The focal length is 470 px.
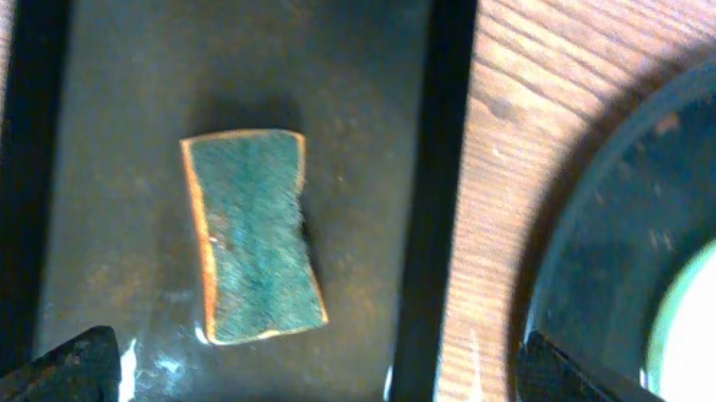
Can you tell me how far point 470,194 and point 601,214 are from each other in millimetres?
77

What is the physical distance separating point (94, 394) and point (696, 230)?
322 millimetres

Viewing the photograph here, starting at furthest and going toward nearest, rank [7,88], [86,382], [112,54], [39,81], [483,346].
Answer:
[483,346] → [112,54] → [39,81] → [7,88] → [86,382]

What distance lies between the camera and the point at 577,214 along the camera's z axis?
0.266 meters

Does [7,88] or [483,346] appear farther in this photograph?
[483,346]

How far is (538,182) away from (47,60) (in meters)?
0.252

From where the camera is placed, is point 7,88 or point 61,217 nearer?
point 7,88

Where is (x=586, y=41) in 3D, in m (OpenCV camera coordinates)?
(0.128, -0.090, 0.272)

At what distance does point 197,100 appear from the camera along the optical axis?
0.720ft

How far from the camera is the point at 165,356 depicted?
0.221 metres

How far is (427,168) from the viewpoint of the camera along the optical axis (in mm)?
240

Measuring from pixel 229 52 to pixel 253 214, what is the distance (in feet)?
0.273

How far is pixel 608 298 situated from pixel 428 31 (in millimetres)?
180

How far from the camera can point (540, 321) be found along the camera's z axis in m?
0.262

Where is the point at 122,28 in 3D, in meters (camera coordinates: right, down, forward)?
(-0.111, -0.081, 0.210)

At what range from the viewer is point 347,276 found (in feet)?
0.793

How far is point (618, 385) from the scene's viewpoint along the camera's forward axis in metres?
0.074

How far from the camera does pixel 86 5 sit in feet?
0.673

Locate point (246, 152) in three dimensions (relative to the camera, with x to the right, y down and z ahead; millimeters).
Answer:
(-48, -21, 199)

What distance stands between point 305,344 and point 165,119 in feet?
0.430

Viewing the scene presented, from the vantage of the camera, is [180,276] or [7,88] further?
[180,276]

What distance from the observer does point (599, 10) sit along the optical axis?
0.274 metres

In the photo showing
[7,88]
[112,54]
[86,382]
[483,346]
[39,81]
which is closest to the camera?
[86,382]
